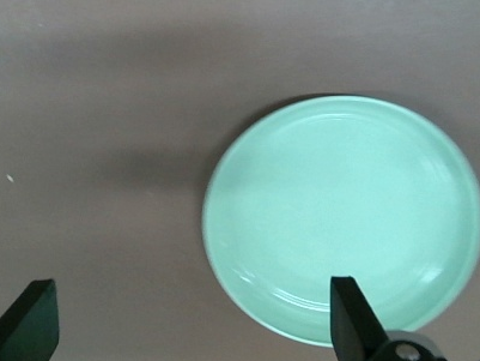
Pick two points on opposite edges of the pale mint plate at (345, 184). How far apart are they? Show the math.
Real span: about 19.9 cm
Edges: (205, 242), (479, 194)
Span in pixels = sqrt((479 - 205)^2 + (242 - 194)^2) = 278 px
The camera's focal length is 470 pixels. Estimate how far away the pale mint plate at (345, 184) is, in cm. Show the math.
Distance from the camera = focal length * real span / span in pixels = 470 * 19.9 / 278 = 33.6 cm
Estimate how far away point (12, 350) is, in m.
0.12
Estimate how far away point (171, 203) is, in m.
0.38
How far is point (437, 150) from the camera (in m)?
0.33
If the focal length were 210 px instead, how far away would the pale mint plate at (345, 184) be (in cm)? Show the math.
Distance from the camera = focal length * real span / span in pixels = 210 * 19.9 / 278 = 15.0 cm
